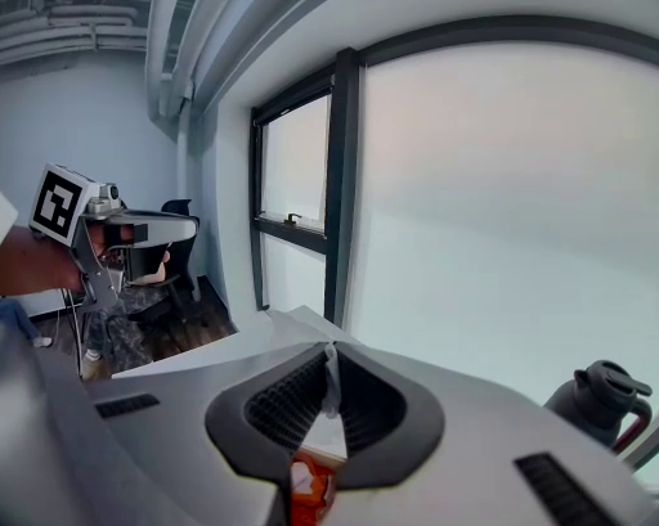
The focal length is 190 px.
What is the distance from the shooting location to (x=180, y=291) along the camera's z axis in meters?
1.27

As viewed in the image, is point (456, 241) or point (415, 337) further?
point (415, 337)

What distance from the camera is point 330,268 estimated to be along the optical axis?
2.983 feet

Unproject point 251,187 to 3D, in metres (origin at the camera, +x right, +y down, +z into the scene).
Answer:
(-0.595, -0.573, 1.369)

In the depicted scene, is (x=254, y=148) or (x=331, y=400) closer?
(x=331, y=400)

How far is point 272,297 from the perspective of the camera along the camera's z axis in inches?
66.16

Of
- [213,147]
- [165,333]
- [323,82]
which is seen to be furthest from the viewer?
[165,333]

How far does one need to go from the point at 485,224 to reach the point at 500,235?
0.182ft

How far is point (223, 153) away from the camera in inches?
45.73

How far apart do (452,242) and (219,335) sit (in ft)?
5.88

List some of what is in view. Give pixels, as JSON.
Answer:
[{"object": "holder", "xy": [310, 495]}]

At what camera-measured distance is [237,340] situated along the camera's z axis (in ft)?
1.56

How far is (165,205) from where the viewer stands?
4.408ft

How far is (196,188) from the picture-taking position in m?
1.62

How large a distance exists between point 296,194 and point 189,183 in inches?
50.16

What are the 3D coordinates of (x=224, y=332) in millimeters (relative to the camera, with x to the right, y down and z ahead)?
(-918, 615, 1563)

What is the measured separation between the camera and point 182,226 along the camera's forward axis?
19.3 cm

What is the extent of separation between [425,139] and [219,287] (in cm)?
192.3
